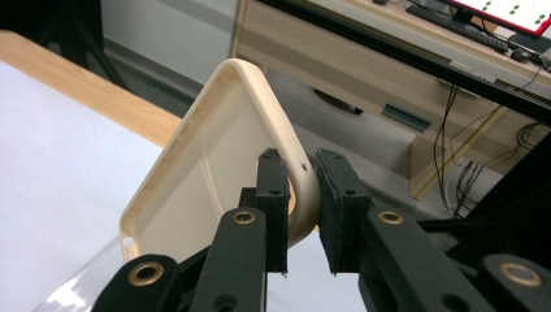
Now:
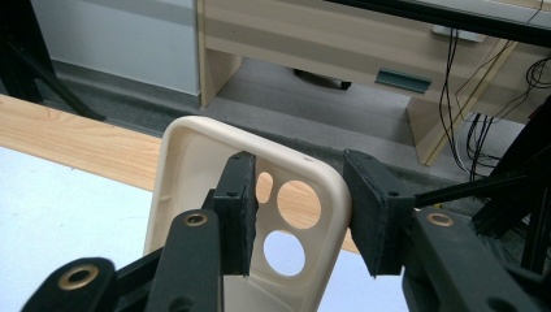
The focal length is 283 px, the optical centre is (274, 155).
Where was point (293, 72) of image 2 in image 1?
[312, 89]
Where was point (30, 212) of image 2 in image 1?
[103, 151]
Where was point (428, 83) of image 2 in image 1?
[428, 124]
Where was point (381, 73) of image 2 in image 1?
[388, 106]
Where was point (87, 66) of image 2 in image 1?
[131, 49]
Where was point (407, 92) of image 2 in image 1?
[409, 129]
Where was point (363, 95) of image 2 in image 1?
[372, 123]
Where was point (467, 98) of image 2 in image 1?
[461, 144]
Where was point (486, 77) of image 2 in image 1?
[481, 129]
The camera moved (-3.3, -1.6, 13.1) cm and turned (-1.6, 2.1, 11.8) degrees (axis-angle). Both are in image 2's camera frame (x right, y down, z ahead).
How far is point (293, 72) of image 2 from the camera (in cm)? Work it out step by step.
In image 1: (312, 89)
Lens distortion: small
Without the rotation = (312, 89) rotated by (1.6, -2.1, -11.8) degrees = (287, 76)
Shift in x = 287 − 293 = -6 px, too small to triangulate
Depth ≈ 199.9 cm
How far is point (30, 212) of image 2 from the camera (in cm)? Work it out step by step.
In image 1: (103, 151)
Lens distortion: small
Without the rotation = (103, 151) rotated by (1.6, -2.1, -11.8) degrees = (91, 180)
Shift in x = 91 − 30 = 61 px
Pixels from centre = 91 − 274 = -183 px
Depth = (focal length × move right − pixels from centre × move ahead) / shift = (283 × (-3.3) − (-183) × 13.1) / 61 = (-933.9 − (-2397.3)) / 61 = 1463.4 / 61 = 24.0 cm
